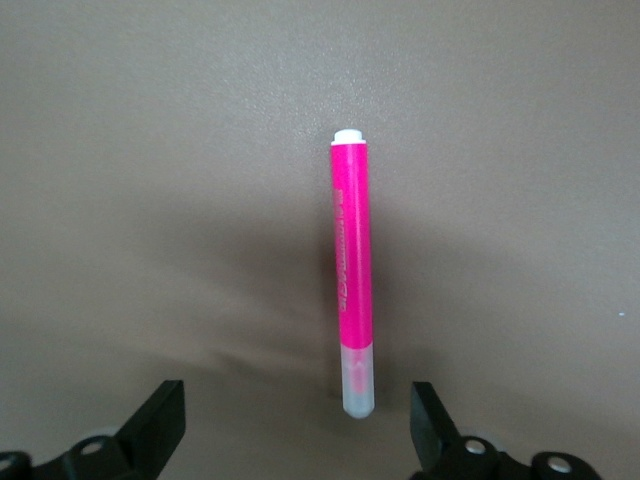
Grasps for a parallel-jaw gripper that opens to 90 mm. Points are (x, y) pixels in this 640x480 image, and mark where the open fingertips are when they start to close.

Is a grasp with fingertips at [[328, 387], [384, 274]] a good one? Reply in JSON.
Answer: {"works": false, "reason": "slips"}

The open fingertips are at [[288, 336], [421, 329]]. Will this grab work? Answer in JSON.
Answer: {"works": true}

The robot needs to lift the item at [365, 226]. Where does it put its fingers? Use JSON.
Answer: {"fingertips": [[311, 285], [393, 280]]}

